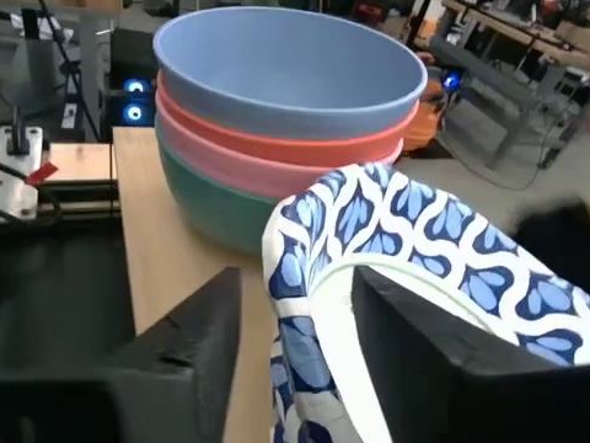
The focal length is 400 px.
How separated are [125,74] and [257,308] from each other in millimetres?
1748

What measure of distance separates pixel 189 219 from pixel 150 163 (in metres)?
0.094

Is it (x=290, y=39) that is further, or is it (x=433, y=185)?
(x=433, y=185)

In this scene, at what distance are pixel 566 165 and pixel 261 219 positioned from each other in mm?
3817

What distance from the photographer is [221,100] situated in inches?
6.66

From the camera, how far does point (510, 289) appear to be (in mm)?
218

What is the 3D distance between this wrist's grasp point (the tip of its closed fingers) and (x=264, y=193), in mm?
92

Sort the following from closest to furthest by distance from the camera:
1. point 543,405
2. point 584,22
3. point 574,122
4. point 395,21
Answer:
point 543,405 → point 584,22 → point 574,122 → point 395,21

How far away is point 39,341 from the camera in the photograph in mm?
325

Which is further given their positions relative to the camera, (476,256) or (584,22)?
(584,22)

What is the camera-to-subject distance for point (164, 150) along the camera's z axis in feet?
0.711

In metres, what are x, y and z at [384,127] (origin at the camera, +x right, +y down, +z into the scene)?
(0.041, -0.043, 0.188)

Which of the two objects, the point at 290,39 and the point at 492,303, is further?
the point at 290,39

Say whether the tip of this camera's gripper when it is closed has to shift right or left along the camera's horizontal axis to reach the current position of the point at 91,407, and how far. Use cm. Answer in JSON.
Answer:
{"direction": "left", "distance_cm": 2.0}

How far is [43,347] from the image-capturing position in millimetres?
322

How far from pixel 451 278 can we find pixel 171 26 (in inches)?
8.14

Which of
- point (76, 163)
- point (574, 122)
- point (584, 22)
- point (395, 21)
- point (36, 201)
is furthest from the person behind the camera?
point (395, 21)

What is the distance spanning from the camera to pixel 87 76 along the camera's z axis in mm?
1504

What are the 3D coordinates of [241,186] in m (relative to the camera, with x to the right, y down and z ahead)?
(-0.026, -0.017, 0.193)

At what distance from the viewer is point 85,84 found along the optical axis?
151.9 centimetres

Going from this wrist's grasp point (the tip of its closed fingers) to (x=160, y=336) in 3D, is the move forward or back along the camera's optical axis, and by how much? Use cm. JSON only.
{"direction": "back", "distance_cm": 4.4}

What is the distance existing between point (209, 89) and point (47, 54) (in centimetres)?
266.6

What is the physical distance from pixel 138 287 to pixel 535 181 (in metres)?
3.260

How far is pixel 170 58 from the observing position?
216 millimetres

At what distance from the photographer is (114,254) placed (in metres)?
0.419

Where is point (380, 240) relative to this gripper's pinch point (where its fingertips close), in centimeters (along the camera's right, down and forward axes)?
(4.0, -0.9, 9.9)

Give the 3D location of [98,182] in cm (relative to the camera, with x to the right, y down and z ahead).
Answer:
(-23.7, -4.7, 46.7)
